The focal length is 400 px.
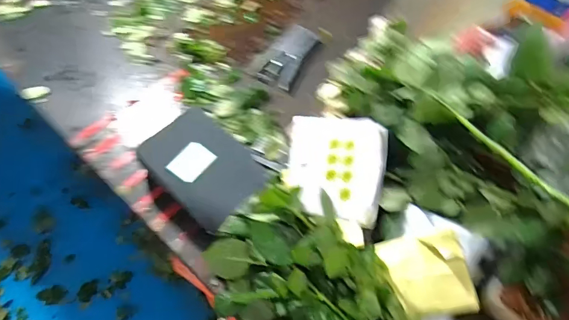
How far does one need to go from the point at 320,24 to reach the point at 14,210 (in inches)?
55.25

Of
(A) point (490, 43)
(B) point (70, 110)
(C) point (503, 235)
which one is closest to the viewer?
(C) point (503, 235)

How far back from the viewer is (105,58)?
3.045 ft

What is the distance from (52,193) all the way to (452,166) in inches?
62.07

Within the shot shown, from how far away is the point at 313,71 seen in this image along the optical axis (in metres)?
0.87

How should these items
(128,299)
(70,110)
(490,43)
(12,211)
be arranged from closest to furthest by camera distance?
1. (490,43)
2. (70,110)
3. (128,299)
4. (12,211)

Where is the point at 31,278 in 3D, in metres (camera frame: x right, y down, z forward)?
(-0.909, 0.426, 1.448)

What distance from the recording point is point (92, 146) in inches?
31.53

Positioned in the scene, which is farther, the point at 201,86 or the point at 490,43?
the point at 201,86

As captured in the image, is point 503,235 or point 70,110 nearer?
point 503,235

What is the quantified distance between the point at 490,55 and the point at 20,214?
5.556 ft

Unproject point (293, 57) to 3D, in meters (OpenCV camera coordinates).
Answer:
(0.021, -0.227, 0.892)

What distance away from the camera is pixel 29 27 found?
3.184 feet

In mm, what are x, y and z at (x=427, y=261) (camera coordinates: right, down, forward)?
(226, 162, 637)

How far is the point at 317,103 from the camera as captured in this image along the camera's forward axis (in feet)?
2.69

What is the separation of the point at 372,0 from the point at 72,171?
1.39 m

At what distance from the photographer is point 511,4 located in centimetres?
95.1

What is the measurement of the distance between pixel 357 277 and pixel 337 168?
0.20 metres

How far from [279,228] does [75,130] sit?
1.610ft

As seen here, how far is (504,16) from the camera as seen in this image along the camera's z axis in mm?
932

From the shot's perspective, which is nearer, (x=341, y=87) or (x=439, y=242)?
(x=439, y=242)

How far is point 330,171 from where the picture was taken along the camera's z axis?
0.71 meters

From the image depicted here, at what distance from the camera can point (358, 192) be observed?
27.46 inches
